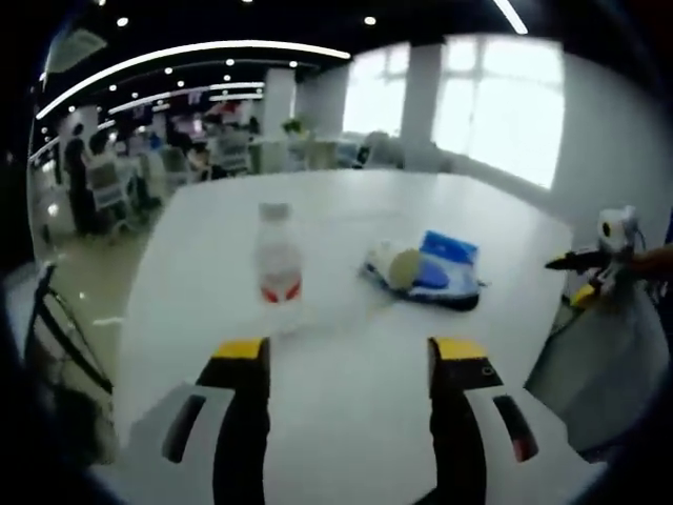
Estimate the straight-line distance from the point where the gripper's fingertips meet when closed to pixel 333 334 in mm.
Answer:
181

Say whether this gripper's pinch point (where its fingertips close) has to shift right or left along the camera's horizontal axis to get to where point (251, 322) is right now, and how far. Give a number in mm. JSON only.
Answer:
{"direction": "left", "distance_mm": 131}

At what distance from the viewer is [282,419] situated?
0.580 ft

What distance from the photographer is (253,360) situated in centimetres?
7.9

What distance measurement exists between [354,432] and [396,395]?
0.07 meters

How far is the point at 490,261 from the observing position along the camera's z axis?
514mm

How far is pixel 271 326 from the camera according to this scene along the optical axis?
0.29m

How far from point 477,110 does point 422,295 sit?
2795 millimetres

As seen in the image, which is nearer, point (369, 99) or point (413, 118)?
point (413, 118)

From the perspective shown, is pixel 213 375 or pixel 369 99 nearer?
pixel 213 375

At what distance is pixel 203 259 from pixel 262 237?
0.896ft

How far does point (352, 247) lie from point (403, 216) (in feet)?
0.94

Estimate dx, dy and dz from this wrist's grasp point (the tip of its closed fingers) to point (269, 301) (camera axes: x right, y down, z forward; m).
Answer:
(-0.085, 0.011, 0.118)

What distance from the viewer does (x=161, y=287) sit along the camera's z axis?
297 millimetres

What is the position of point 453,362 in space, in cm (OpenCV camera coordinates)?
(4.6, 4.9, 7.8)

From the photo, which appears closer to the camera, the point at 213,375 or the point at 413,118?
the point at 213,375

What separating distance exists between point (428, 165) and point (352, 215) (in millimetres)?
1379

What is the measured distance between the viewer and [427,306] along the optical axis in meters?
0.35

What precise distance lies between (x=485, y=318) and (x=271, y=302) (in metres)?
0.36

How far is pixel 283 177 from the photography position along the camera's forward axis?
3.215ft

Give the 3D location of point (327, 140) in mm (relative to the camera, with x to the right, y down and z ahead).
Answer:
(-259, -1552, 2960)

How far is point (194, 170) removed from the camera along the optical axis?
178.4 cm

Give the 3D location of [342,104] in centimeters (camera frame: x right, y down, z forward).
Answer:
(-7.1, -313.2, 416.9)

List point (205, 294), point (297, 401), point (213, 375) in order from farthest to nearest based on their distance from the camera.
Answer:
point (205, 294) > point (297, 401) > point (213, 375)

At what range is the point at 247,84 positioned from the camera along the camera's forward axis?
164.76 inches

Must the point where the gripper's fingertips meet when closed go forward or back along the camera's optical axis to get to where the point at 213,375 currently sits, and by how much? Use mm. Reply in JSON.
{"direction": "back", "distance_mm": 59}

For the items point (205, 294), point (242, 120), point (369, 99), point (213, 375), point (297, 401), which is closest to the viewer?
point (213, 375)
